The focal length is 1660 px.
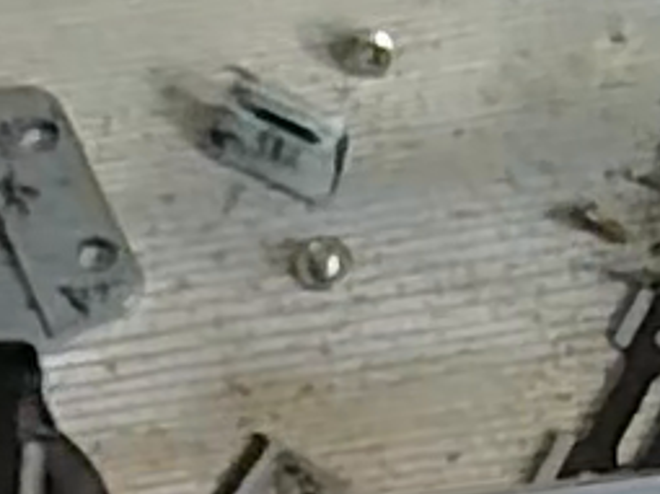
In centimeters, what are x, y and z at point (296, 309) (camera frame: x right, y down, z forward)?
(-0.5, 1.0, 27.3)

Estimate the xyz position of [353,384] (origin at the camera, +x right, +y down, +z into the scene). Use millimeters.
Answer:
(4, 22, 267)

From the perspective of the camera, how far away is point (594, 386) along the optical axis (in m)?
0.263

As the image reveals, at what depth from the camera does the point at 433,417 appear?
0.865 ft

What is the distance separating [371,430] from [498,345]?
0.081 ft

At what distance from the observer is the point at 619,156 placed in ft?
0.913

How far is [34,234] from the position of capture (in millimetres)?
277

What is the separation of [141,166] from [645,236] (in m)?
0.086

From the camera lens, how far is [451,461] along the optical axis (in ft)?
0.855

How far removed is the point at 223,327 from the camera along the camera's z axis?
27.3 cm

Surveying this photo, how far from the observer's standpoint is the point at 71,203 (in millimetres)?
281

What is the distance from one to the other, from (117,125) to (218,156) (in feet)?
0.060

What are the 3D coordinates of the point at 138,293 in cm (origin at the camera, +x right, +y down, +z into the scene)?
(-3.1, 0.8, 27.5)

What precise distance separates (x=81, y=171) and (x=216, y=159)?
0.022 metres

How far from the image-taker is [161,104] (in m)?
0.289

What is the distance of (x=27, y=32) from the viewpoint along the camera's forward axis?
297 mm

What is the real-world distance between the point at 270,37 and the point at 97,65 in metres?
0.030
